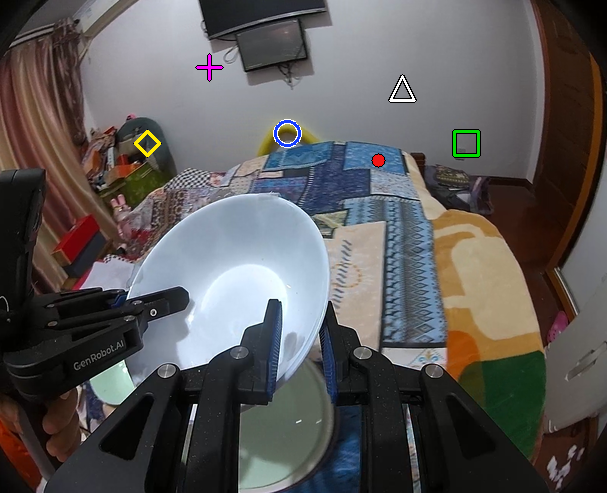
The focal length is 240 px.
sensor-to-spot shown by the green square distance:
52.1 in.
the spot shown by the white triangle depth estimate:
45.6 in.
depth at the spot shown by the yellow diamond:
52.0 in.
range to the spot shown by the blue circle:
56.2 in.
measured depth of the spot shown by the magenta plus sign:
44.4 in.
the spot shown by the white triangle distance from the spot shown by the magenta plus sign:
49.0 in.
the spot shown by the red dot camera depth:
27.0 in.
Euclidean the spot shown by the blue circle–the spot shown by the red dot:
36.9 in.
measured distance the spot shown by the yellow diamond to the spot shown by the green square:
91.9 in.
